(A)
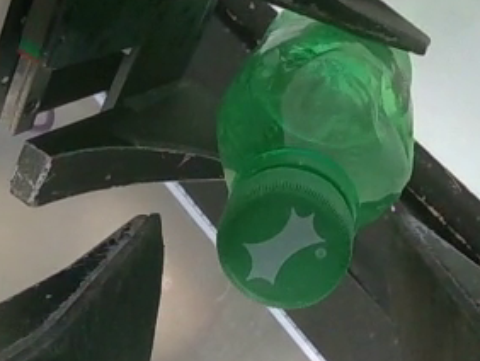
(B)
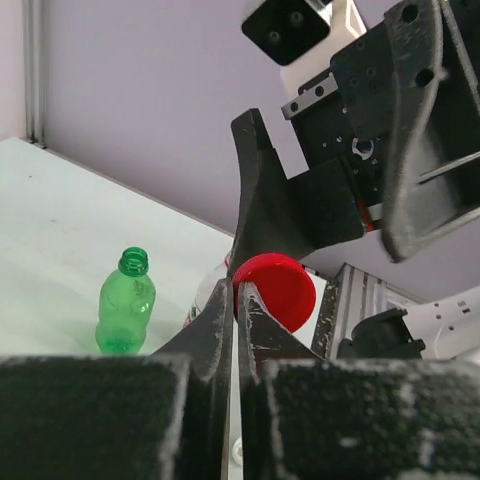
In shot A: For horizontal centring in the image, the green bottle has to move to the left.
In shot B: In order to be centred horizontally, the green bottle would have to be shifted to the right.
